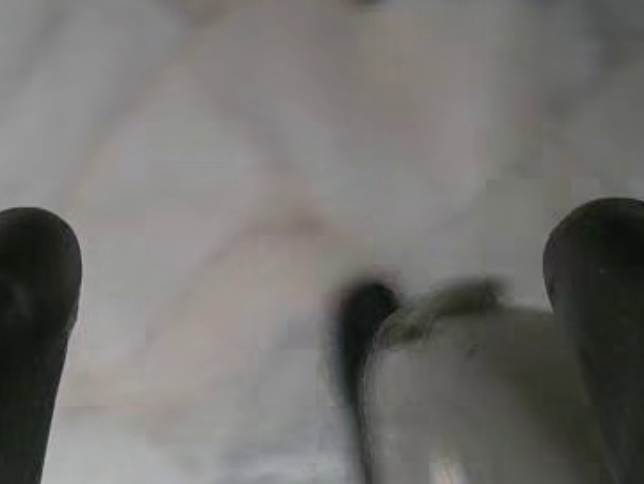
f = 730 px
**Please report the distance between the lens and the surface at column 164, row 162.
Options: 61 cm | 29 cm**
61 cm

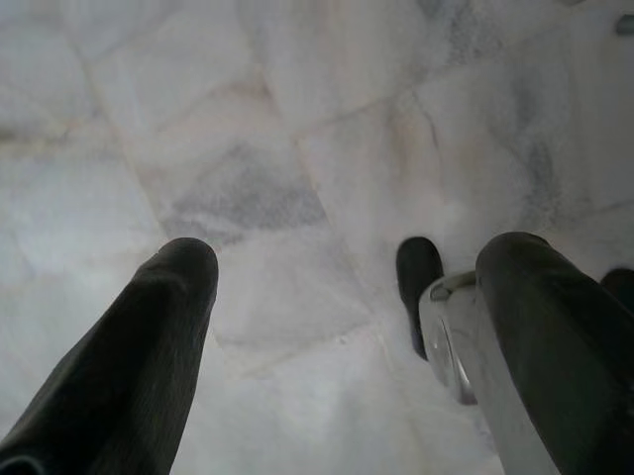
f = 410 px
**Please report the distance between the lens and the surface at column 504, row 176.
Options: 60 cm | 38 cm | 25 cm**
60 cm

